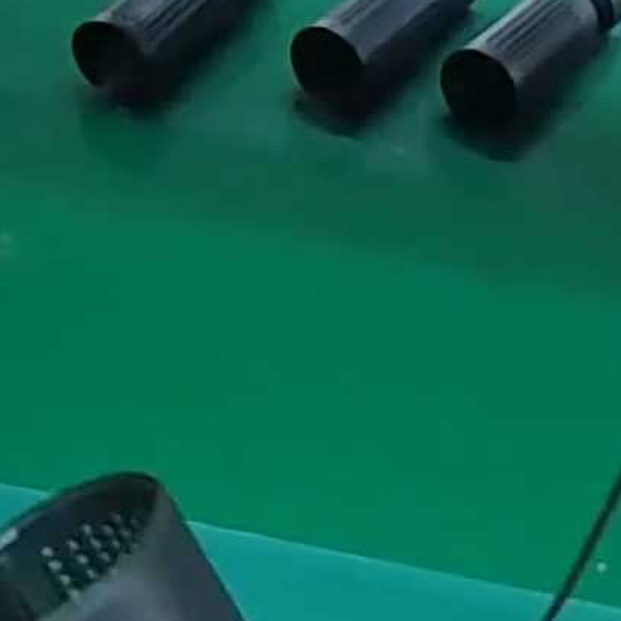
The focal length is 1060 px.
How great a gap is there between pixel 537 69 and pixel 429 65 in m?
0.074

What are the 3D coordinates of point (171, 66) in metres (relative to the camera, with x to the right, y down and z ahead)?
(-0.083, -0.146, 0.632)

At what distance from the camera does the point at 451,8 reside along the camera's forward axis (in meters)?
0.689

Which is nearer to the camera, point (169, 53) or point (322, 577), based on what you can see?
point (322, 577)

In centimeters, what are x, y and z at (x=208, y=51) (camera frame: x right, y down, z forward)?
(-6.5, -16.4, 66.7)

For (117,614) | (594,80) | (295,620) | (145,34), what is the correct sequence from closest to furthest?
(117,614) < (295,620) < (145,34) < (594,80)

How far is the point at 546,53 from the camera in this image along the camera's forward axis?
0.644m

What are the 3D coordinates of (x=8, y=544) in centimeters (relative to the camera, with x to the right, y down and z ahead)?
(-6.6, 5.1, 23.9)

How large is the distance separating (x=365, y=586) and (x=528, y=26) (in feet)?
1.218

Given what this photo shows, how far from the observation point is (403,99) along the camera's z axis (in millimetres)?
658

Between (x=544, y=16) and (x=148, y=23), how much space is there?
0.813 ft

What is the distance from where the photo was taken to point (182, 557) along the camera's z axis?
0.712 feet

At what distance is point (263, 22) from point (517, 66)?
201mm

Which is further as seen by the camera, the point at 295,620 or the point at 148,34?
the point at 148,34

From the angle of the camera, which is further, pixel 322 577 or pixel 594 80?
pixel 594 80

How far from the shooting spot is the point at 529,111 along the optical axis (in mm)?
632

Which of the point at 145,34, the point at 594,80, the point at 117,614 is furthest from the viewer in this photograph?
the point at 594,80

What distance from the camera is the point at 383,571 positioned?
1.447 feet

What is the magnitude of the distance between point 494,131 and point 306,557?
0.313m

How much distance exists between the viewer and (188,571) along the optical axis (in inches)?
8.55

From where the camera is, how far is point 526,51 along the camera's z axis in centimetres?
63.2

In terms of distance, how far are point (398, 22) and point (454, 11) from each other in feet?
0.200

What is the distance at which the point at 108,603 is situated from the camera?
0.195 meters
